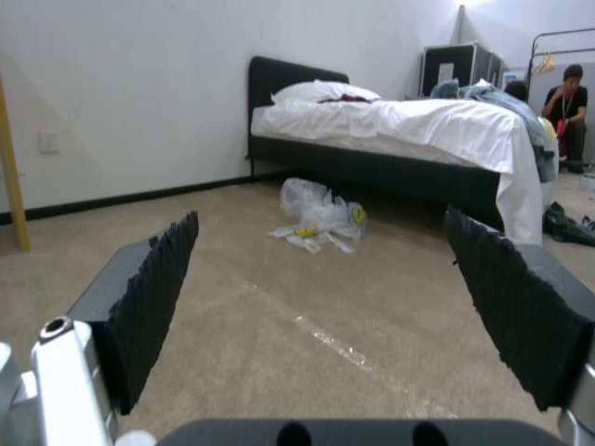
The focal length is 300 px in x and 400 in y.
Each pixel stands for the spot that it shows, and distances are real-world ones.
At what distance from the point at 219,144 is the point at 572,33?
5.222m

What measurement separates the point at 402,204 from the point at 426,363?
1549 mm

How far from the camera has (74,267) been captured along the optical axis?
123.8 centimetres

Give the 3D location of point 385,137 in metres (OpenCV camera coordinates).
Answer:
(0.517, -0.382, 1.785)

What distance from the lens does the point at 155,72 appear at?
2070mm

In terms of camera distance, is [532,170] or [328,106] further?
[328,106]

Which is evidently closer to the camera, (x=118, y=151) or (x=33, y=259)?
(x=33, y=259)

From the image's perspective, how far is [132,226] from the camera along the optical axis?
1.690 meters

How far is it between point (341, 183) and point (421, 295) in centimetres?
122.6

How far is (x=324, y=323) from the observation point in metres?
0.985

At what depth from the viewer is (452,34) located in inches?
230.72

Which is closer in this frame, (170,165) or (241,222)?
(241,222)

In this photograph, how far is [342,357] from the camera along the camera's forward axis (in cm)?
85.3

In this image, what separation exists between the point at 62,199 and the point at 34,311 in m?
1.014

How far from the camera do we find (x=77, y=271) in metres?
1.219

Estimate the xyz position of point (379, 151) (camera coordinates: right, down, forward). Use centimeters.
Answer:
(49.9, -33.1, 184.0)

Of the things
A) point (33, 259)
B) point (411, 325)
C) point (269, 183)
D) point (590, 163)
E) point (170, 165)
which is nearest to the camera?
point (411, 325)

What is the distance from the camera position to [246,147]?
2711 mm

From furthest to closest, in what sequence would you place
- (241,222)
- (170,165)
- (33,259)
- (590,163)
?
(590,163)
(170,165)
(241,222)
(33,259)

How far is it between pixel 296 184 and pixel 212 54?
1.186m

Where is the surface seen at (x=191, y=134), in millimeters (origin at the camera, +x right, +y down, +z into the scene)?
(-816, -517, 2313)

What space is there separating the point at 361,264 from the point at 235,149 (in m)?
1.630

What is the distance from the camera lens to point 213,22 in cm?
232.4
